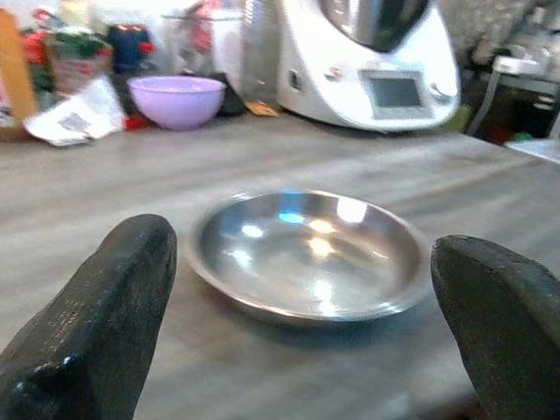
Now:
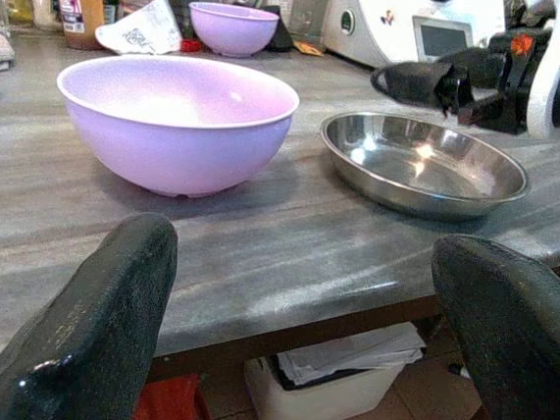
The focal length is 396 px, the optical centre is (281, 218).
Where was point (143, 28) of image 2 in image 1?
[81, 112]
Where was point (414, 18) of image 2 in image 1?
[361, 72]
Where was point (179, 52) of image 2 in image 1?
[123, 132]
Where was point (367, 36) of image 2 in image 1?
[316, 95]
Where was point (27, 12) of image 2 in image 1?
out of view
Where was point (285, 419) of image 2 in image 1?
out of view
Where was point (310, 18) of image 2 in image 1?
[262, 78]
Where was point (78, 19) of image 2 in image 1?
[6, 112]
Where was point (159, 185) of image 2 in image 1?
hidden
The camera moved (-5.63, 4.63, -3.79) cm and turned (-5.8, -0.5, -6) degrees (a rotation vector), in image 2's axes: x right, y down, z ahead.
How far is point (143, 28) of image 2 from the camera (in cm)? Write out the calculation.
In image 1: (81, 112)
Lens distortion: small
Corrected for the turn = (81, 112) rotated by (5.8, 0.5, 6) degrees = (93, 47)
Disparity in x = 93 − 143 = -50 px
Pixels from centre = 93 − 281 = -188 px
Depth = (focal length × move right − pixels from centre × move ahead) / disparity = (396 × (-5.63) − (-188) × (-3.79)) / (-50) = (-2229.48 − 712.52) / (-50) = -2942 / (-50) = 58.8 cm
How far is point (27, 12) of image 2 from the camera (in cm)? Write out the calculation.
In image 1: out of view, so can't triangulate
Depth ≈ 58.7 cm
